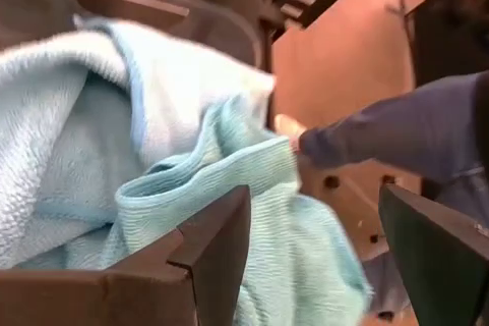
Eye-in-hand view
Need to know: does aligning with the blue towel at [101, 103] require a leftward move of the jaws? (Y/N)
Y
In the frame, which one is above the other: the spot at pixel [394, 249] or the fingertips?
The fingertips.
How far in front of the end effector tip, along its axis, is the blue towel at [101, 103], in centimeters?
Approx. 5.8cm.
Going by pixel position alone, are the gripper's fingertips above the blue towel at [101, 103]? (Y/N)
N.
